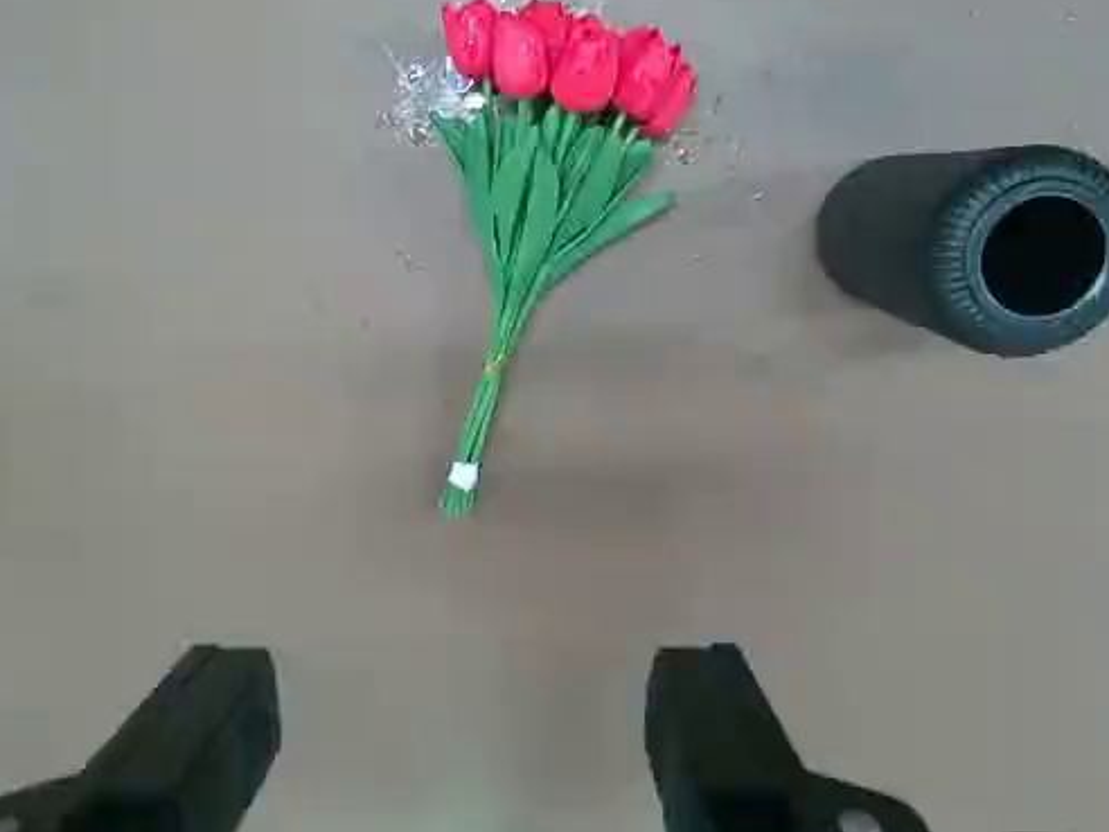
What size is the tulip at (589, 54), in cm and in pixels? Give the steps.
Actual size: about 5.5 cm
Opposite edges: (578, 110), (597, 17)
Size in pixels = sqrt((597 - 578)^2 + (110 - 17)^2) = 95 px
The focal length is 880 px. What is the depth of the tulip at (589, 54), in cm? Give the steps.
Distance from the camera = focal length * actual size / size in pixels = 880 * 5.5 / 95 = 50.9 cm
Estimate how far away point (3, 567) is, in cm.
65.9
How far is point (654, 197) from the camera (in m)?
0.57
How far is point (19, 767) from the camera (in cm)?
70.2
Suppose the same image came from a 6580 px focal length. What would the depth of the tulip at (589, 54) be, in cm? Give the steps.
Distance from the camera = focal length * actual size / size in pixels = 6580 * 5.5 / 95 = 380.9 cm
